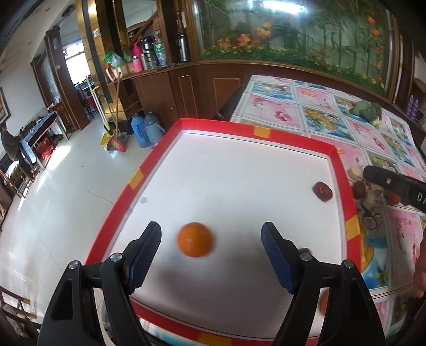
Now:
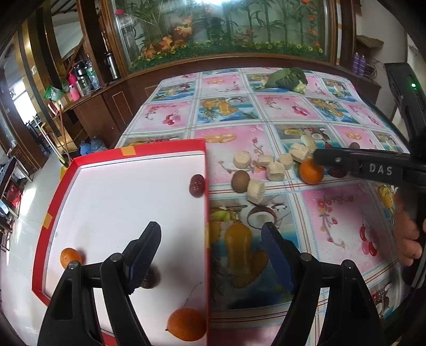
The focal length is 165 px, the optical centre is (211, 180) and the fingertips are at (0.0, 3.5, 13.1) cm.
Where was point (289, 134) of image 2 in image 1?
[376, 161]
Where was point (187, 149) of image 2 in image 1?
[318, 151]
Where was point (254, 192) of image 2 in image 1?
[372, 200]
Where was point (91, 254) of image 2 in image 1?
[222, 235]
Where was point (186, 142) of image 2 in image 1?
[319, 143]
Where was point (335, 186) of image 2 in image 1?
[402, 211]
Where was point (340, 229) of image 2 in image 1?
[404, 242]
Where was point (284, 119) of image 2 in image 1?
[371, 148]
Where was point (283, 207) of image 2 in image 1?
[379, 216]
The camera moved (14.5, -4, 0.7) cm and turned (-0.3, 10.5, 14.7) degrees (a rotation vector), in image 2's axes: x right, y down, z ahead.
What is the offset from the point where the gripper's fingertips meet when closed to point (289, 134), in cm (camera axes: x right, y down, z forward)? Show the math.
Same point in image 1: (376, 161)
Lens distortion: too large to triangulate
Depth by eye: about 26.2 cm
Right of the camera: about 13.9 cm
Down from the camera: about -8.3 cm
Offset = (right, down, depth) - fingertips = (13.9, -8.3, 26.2) - (0.0, 3.5, 13.1) = (13.9, -11.8, 13.1) cm
Between the fingers? no
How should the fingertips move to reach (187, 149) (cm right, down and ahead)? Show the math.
Same point in image 1: (318, 151)
Lens distortion: too large to triangulate
Depth by eye: about 23.8 cm
Right of the camera = (x - centre x) * depth / focal length = (187 - 211) * 23.8 / 165 = -3.5 cm
Down from the camera = (y - centre y) * depth / focal length = (149 - 180) * 23.8 / 165 = -4.5 cm
Offset = (right, down, depth) - fingertips = (-3.5, -4.5, 23.8) - (0.0, 3.5, 13.1) = (-3.5, -8.0, 10.7) cm
Between the fingers? no
